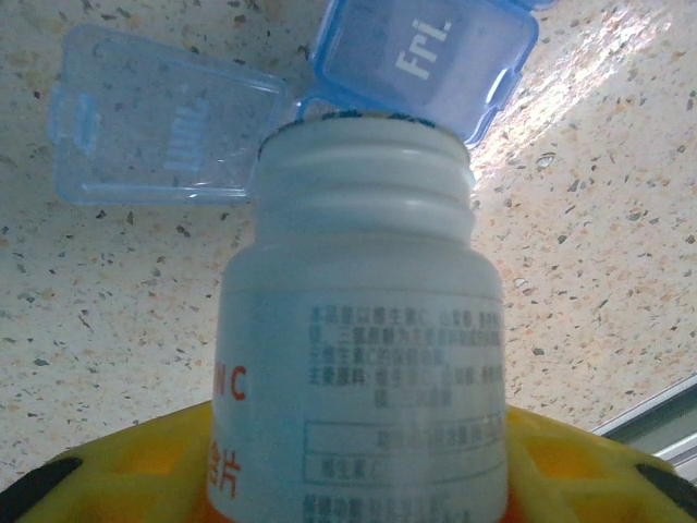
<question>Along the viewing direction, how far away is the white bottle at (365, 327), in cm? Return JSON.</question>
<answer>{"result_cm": 6}</answer>
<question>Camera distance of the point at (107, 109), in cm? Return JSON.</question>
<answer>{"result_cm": 10}</answer>
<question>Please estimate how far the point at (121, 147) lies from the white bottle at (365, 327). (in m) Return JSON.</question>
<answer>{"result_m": 0.09}</answer>
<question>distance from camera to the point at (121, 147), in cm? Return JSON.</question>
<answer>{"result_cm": 11}</answer>
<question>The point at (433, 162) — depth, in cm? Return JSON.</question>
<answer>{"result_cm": 7}</answer>
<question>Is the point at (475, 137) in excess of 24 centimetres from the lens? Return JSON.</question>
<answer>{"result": false}</answer>
